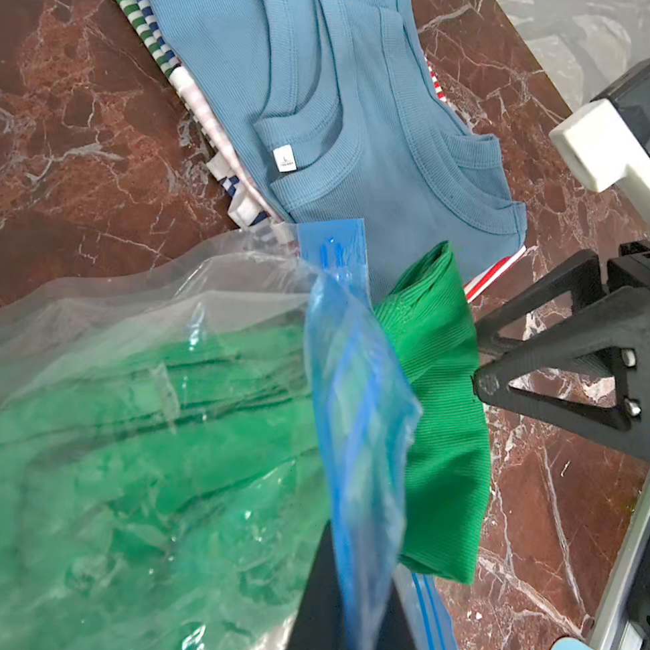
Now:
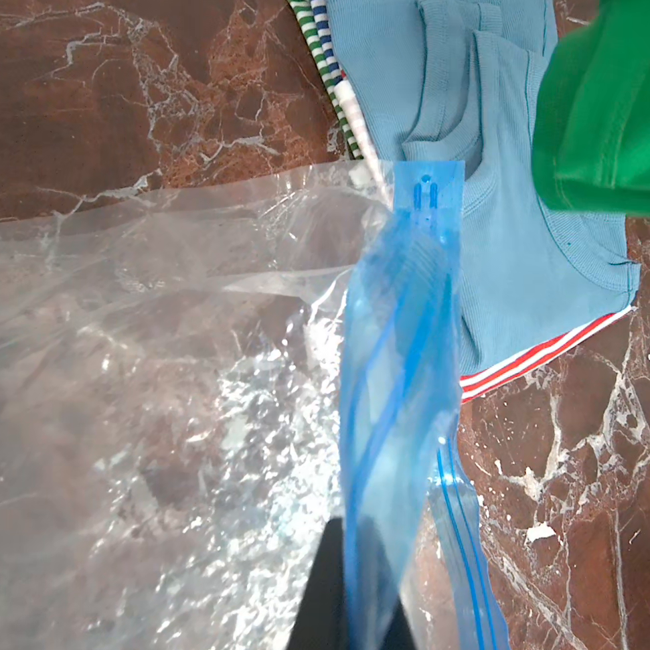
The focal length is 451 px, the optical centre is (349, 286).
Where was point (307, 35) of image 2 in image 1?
[136, 24]
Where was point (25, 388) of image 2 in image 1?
out of view
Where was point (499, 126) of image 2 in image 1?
[359, 88]
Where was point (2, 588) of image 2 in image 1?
out of view
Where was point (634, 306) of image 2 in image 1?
[532, 245]
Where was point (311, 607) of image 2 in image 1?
on the gripper
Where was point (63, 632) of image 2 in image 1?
out of view
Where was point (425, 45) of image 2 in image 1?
[265, 16]
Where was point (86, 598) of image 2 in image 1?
out of view
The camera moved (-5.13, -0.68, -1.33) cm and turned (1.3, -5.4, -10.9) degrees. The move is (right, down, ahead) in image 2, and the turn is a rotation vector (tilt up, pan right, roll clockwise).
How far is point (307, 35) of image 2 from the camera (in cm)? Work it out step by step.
Match in image 1: (136, 24)
Lens distortion: small, but non-square pixels can throw off triangulation
Depth by eye: about 33.3 cm
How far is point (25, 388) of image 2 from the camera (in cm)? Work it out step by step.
Match in image 1: out of view, so can't triangulate
Depth by eye: about 23.0 cm
